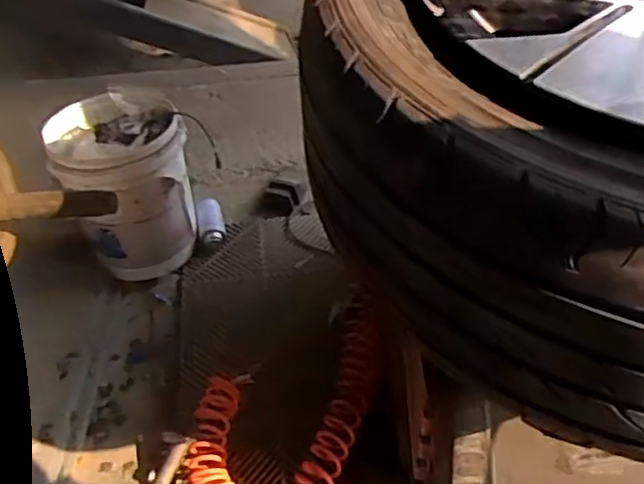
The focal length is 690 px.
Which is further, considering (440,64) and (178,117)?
(178,117)

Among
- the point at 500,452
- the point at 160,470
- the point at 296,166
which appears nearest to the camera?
the point at 500,452

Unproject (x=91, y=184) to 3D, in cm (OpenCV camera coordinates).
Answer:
(-48.2, -12.0, 143.4)

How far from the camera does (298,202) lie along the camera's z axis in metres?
1.744

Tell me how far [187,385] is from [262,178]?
641 millimetres

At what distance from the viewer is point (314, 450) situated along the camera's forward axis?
4.025ft

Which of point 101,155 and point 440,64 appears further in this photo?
point 101,155

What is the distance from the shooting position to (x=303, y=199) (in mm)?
1750

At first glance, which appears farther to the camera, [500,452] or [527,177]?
[500,452]

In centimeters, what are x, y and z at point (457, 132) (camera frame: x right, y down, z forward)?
(8.8, -7.1, 44.7)

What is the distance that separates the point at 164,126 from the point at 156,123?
0.062 feet

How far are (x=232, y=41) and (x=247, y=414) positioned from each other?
1606 millimetres

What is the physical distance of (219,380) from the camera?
4.388 ft

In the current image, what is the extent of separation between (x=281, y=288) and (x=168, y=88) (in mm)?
950

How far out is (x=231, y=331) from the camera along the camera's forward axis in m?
1.519

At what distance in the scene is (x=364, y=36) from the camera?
52.6cm

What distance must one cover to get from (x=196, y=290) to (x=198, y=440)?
1.375 feet

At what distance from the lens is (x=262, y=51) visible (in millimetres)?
2474

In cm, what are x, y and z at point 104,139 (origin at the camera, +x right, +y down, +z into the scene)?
(-48.2, -22.7, 152.0)

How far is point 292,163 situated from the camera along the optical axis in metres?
1.885

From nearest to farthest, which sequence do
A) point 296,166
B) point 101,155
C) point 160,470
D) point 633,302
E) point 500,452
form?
point 633,302
point 500,452
point 160,470
point 101,155
point 296,166

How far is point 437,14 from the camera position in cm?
53.5

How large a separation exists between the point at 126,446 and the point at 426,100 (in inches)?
43.62
